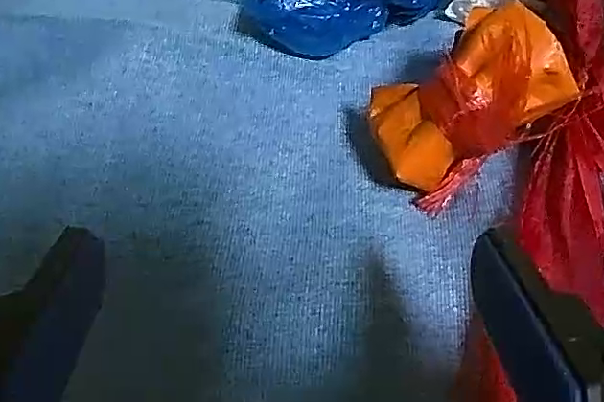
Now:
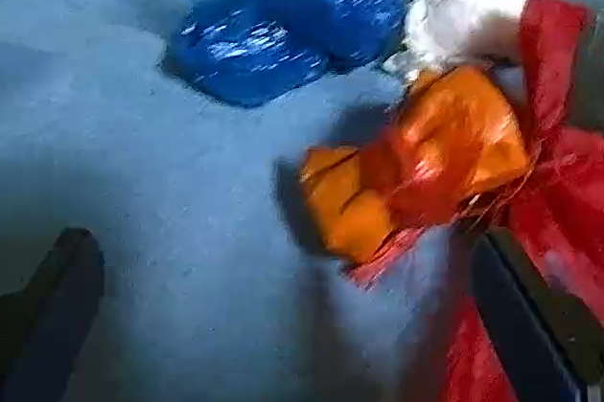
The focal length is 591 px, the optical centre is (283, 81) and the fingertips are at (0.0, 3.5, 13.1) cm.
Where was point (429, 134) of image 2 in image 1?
[481, 67]
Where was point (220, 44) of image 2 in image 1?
out of view
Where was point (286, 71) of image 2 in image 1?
[350, 21]
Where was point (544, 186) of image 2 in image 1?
[592, 111]
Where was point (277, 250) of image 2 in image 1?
[349, 184]
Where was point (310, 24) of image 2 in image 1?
out of view
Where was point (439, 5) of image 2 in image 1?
out of view
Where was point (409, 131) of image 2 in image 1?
[463, 66]
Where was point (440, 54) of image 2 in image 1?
out of view
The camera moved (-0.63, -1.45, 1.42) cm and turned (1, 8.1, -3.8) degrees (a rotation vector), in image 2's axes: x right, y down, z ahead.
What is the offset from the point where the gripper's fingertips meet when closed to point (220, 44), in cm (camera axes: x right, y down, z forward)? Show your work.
Same point in image 1: out of view, so can't triangulate
Depth ≈ 20.5 cm
Right of the camera = (x - centre x) * depth / focal length = (220 - 283) * 20.5 / 591 = -2.2 cm
Down from the camera = (y - centre y) * depth / focal length = (44 - 81) * 20.5 / 591 = -1.3 cm
From the fingertips = (right, down, depth) - fingertips = (-2.2, -1.3, 20.5) - (0.0, 3.5, 13.1) = (-2.2, -4.8, 7.4) cm
If I closed now, would that point be between the fingertips? no
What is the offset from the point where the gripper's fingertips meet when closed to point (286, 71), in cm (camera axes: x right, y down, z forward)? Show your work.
Same point in image 1: (350, 21)
Lens distortion: small
Corrected for the turn = (350, 21) rotated by (-1, -8.1, 3.8) degrees = (270, 34)
Disparity in y = 34 - 71 = -37 px
Pixels from centre = 34 - 81 = -47 px
Depth = (focal length * move down - pixels from centre * move ahead) / disparity = (591 * (-1.45) - (-47) * 1.42) / (-37) = (-856.95 - (-66.74)) / (-37) = -790.21 / (-37) = 21.4 cm
Right of the camera = (x - centre x) * depth / focal length = (286 - 283) * 21.4 / 591 = 0.1 cm
Down from the camera = (y - centre y) * depth / focal length = (71 - 81) * 21.4 / 591 = -0.4 cm
From the fingertips = (right, down, depth) - fingertips = (0.1, -0.4, 21.4) - (0.0, 3.5, 13.1) = (0.1, -3.9, 8.3) cm
If I closed now, would that point be between the fingertips? no
